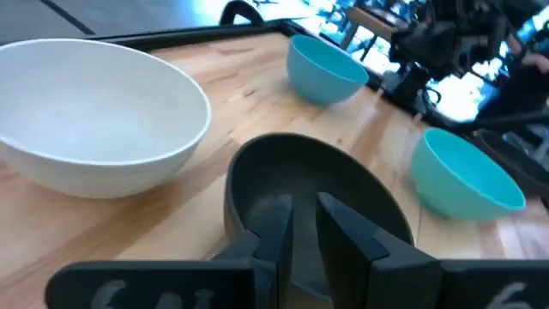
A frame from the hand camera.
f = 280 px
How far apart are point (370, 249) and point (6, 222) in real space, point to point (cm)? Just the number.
23.2

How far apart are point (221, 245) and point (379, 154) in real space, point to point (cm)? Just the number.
32.3

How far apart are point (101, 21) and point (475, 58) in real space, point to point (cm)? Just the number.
254.2

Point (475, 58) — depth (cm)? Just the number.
43.9

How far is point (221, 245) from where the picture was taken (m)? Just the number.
0.230

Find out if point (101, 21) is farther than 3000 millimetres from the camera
No.

